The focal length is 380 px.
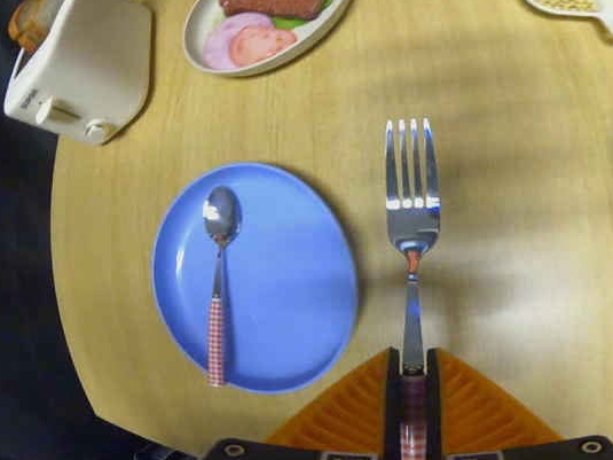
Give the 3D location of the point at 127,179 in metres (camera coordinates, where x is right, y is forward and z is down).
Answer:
(-0.218, 0.411, -0.061)

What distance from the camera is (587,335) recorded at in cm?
20.1

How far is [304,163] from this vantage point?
30.7 centimetres

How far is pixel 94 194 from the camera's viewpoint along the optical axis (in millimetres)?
445

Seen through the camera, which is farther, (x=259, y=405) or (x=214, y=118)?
(x=214, y=118)

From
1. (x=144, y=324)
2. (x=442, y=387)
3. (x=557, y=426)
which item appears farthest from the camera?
(x=144, y=324)

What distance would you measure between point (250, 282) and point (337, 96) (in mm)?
193

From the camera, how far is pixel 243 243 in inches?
12.62

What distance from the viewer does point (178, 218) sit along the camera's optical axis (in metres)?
0.335

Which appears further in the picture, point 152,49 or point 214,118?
point 152,49

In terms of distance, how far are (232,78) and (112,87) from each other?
142mm

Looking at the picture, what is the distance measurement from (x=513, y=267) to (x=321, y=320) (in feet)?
0.490

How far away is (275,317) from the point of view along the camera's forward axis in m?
0.304

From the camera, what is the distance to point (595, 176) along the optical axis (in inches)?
8.04

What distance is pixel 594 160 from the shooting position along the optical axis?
0.671ft

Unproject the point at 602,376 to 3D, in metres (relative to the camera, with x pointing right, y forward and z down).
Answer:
(0.203, 0.192, 0.133)

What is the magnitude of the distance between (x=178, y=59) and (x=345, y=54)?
0.227 meters

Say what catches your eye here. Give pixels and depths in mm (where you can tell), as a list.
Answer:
- blue plate [284,279]: 301 mm
- bare wooden table [496,72]: 240 mm
- fork [413,192]
- spoon [218,279]: 317 mm
- white toaster [80,59]
